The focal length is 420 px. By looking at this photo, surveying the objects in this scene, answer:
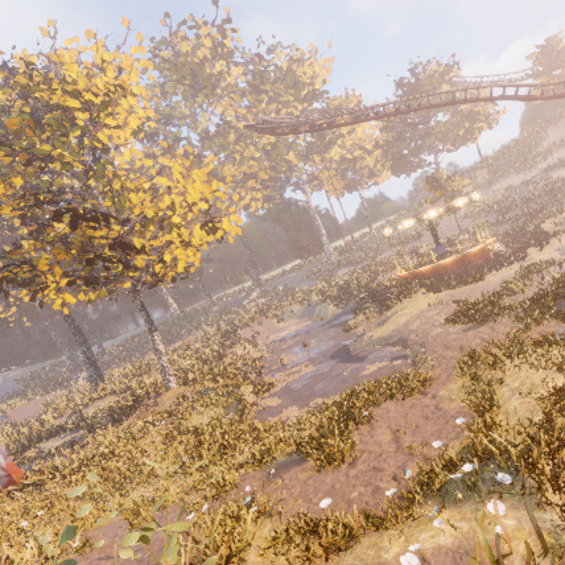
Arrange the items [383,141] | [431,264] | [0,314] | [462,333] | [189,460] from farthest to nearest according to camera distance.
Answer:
[383,141] → [0,314] → [431,264] → [462,333] → [189,460]

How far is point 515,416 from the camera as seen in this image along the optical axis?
25.6 ft

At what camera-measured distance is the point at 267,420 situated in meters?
17.0

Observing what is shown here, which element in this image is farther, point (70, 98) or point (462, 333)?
point (70, 98)

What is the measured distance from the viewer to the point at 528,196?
48426mm

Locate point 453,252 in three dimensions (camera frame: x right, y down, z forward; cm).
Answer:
(1396, -227, 3402)

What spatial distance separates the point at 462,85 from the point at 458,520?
77.5m

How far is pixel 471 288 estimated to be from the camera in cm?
2398

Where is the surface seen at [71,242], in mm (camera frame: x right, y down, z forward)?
(-9503, -1698, 20088)

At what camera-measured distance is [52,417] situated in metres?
36.7

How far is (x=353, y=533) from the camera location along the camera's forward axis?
666 centimetres

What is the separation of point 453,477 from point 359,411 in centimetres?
523

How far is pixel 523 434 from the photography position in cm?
687

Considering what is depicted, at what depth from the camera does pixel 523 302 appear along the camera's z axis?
16.2 m

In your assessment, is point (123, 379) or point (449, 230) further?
point (449, 230)

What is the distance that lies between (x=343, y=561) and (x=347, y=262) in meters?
57.7

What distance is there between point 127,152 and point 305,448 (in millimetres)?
20270

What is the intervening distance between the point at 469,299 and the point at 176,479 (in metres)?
15.2

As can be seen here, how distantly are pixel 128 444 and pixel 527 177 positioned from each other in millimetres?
59841

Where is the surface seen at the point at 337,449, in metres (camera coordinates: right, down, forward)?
(1.37, 4.15, 9.98)

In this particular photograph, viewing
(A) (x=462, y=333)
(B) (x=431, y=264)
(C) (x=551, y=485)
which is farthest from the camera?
(B) (x=431, y=264)

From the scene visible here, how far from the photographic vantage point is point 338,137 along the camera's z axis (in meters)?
64.7

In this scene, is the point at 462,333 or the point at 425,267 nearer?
the point at 462,333
